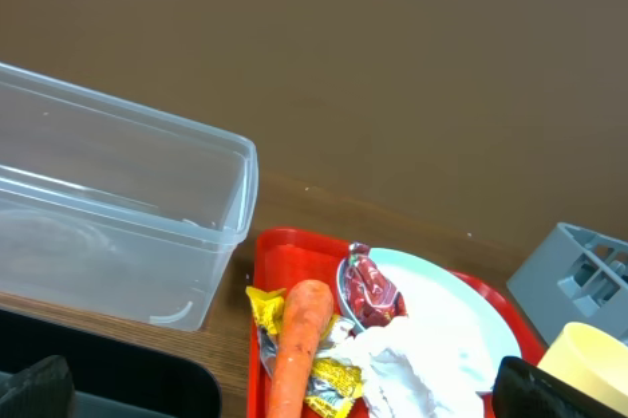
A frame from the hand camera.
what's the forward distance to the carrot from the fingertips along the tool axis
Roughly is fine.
20 cm.
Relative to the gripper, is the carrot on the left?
No.
